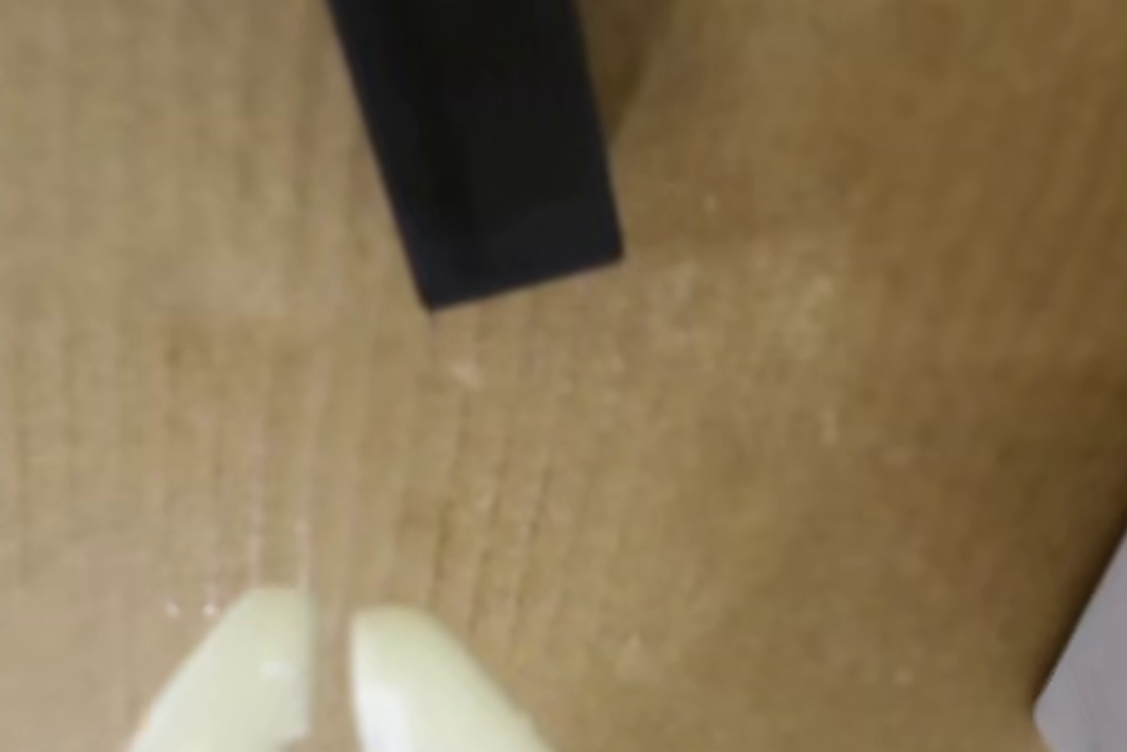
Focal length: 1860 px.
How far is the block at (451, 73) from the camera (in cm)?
12.0
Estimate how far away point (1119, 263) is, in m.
0.143
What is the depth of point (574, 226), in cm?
12.4
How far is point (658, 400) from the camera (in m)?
0.150
